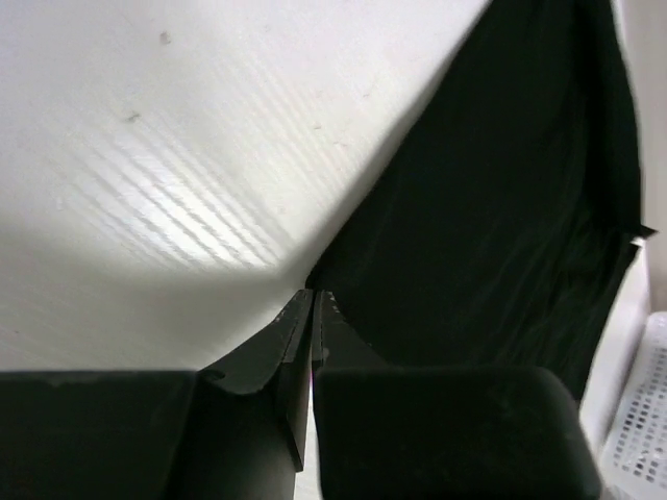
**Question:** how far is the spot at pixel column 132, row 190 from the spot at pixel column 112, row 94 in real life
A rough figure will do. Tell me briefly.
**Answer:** About 26 millimetres, straight-line.

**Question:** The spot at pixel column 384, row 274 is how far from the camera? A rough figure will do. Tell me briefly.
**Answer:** The camera is 190 millimetres from the spot at pixel column 384, row 274.

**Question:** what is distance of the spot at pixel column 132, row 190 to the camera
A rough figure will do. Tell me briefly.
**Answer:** Roughly 115 millimetres.

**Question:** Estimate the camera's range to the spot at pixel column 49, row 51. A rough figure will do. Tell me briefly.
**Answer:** About 98 millimetres from the camera.

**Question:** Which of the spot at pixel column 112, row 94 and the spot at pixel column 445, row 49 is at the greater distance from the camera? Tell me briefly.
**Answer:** Farther: the spot at pixel column 445, row 49

